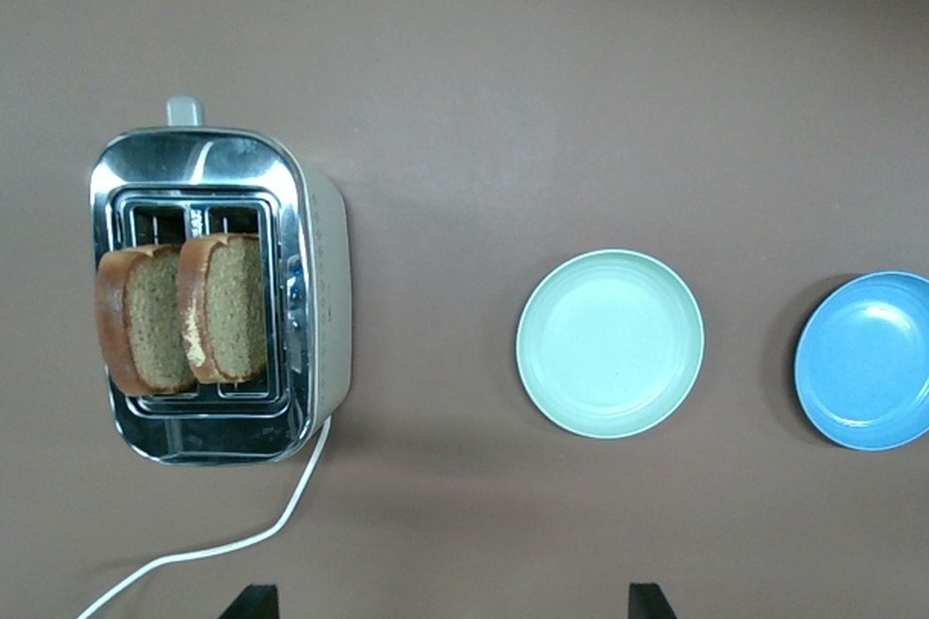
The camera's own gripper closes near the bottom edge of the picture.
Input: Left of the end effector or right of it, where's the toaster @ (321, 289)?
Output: Left.
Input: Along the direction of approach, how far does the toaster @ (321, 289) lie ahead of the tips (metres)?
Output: About 0.308 m, forward only.
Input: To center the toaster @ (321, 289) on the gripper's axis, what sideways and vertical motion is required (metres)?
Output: Move 0.125 m left and 0.100 m up.
